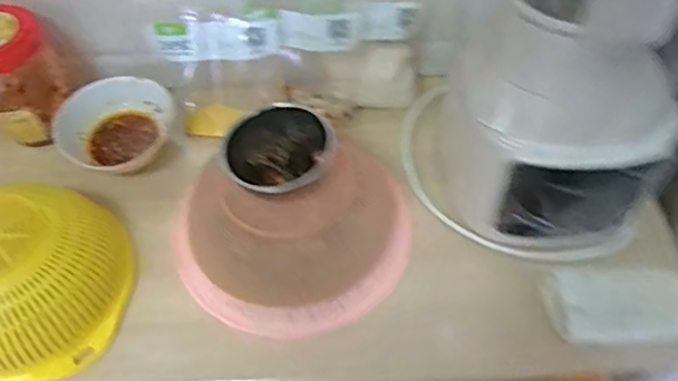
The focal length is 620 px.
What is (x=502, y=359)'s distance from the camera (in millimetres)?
595

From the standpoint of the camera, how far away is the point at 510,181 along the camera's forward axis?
0.566 meters

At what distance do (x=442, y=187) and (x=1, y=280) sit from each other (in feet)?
1.467

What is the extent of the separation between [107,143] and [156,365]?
28.1 centimetres

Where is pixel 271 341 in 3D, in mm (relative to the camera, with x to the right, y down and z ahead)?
(-64, 144, 596)

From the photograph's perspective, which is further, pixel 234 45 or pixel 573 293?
pixel 234 45

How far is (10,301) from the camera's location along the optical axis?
21.86 inches

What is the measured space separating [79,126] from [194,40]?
0.190 metres

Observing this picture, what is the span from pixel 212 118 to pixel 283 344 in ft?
1.012

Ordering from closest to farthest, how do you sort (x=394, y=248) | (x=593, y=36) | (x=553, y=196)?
1. (x=593, y=36)
2. (x=553, y=196)
3. (x=394, y=248)

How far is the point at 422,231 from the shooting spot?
27.08 inches

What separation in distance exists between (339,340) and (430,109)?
0.307m

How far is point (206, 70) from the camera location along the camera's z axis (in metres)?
0.713

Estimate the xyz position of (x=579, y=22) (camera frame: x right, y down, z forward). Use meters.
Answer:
(0.190, -0.133, 0.483)

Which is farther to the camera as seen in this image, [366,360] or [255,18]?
[255,18]

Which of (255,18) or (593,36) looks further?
(255,18)

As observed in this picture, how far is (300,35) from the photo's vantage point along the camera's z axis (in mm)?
674

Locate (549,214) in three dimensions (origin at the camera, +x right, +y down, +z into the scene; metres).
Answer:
(0.204, 0.023, 0.598)

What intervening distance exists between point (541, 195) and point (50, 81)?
551 millimetres

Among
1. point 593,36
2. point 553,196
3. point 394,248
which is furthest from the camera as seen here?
point 394,248

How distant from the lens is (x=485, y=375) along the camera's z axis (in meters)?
0.592

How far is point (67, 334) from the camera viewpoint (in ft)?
1.920

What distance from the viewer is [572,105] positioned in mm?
510
